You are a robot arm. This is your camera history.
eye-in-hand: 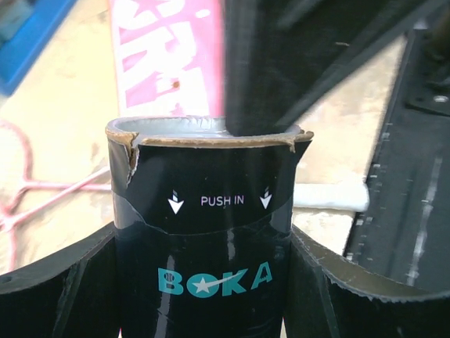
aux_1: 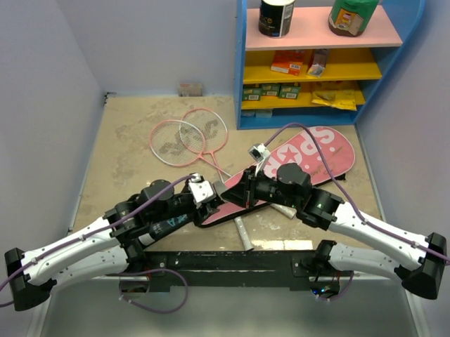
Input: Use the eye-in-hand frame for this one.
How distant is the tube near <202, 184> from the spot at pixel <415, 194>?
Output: 333mm
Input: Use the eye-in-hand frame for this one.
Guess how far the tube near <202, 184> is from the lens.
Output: 81mm
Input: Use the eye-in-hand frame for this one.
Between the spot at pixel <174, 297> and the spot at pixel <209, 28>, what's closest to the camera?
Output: The spot at pixel <174, 297>
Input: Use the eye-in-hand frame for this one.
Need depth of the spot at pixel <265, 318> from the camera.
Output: 103mm
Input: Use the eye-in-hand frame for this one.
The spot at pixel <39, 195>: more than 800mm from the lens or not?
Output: No
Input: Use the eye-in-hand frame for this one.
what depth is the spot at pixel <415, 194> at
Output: 334mm
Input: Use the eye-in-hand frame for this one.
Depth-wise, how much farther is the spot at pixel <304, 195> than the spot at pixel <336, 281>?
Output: 253mm
